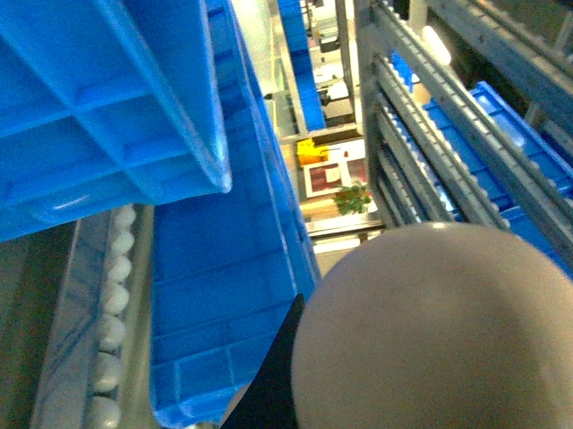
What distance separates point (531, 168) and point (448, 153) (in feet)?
0.753

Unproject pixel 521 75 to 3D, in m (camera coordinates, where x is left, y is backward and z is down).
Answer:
(-0.299, -0.469, -0.198)

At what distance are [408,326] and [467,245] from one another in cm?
2.0

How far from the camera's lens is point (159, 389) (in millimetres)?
330

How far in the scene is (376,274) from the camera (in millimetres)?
71

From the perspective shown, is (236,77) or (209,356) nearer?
(209,356)

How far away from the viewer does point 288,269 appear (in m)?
0.372

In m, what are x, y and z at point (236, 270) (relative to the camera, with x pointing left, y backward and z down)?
(0.062, -0.380, 0.049)

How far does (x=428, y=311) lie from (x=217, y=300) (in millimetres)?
324

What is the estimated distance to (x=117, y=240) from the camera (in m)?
0.389

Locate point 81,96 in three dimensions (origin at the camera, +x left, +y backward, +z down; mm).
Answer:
(57, -94, -34)

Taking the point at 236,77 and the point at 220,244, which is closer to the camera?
the point at 220,244

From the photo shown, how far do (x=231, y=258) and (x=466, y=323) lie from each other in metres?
0.344

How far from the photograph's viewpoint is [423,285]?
0.065 meters

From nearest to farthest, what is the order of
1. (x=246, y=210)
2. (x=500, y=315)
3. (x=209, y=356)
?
(x=500, y=315)
(x=209, y=356)
(x=246, y=210)

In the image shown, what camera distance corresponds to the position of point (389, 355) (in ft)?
0.202

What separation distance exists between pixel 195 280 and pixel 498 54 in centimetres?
49.9

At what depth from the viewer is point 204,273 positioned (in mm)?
384

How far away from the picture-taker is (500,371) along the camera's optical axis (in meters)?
0.056

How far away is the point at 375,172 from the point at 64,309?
1.196m

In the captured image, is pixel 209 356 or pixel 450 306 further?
pixel 209 356

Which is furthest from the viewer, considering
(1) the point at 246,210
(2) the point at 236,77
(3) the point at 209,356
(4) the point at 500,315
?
(2) the point at 236,77

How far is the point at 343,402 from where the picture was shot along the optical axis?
6.3cm
